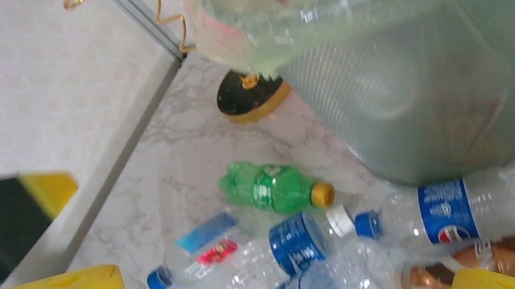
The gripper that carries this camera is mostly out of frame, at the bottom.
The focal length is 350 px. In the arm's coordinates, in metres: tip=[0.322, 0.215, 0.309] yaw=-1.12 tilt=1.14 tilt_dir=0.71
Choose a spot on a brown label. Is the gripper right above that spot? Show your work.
Brown label: at (500, 257)
Going straight down, the gripper lands: below the picture
Error right in the picture ~ 0.060 m
Error up in the picture ~ 0.070 m
Picture right, in the arm's axes = (cos(yaw), sin(yaw)) = (cos(-1.12), sin(-1.12)) = (0.436, -0.900)
Picture up, in the arm's axes = (-sin(yaw), cos(yaw)) = (0.900, 0.436)
Move = error right * picture right + error up * picture up = 0.060 * (0.436, -0.900) + 0.070 * (0.900, 0.436) = (0.089, -0.023) m
New position = tip + move = (0.322, 0.215) + (0.089, -0.023) = (0.411, 0.192) m
Distance to move = sqrt(0.089**2 + (-0.023)**2) = 0.092 m
Lined up (within 0.02 m)? 0.092 >= 0.02, so no
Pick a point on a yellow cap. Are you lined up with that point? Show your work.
Yellow cap: at (323, 194)
Going straight down, the gripper lands: below the picture
Error right in the picture ~ -0.091 m
Error up in the picture ~ 0.174 m
Picture right, in the arm's axes = (cos(yaw), sin(yaw)) = (cos(-1.12), sin(-1.12)) = (0.436, -0.900)
Picture up, in the arm's axes = (-sin(yaw), cos(yaw)) = (0.900, 0.436)
Move = error right * picture right + error up * picture up = -0.091 * (0.436, -0.900) + 0.174 * (0.900, 0.436) = (0.117, 0.158) m
New position = tip + move = (0.322, 0.215) + (0.117, 0.158) = (0.439, 0.373) m
Distance to move = sqrt(0.117**2 + 0.158**2) = 0.197 m
Lined up (within 0.02 m)? 0.197 >= 0.02, so no
